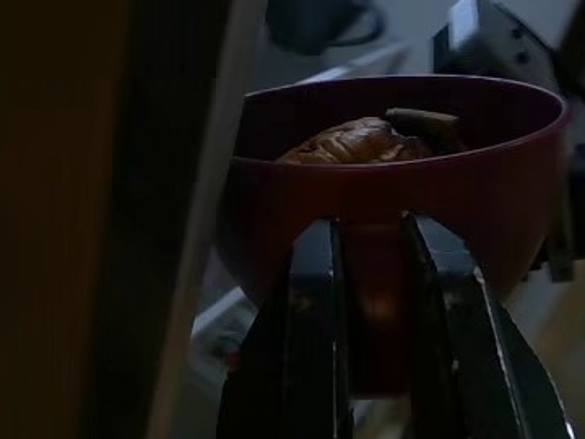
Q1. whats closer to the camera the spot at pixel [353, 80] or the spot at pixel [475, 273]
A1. spot at pixel [475, 273]

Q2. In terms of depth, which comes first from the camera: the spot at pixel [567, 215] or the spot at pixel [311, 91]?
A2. spot at pixel [311, 91]

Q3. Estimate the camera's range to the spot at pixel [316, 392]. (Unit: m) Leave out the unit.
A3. 0.071

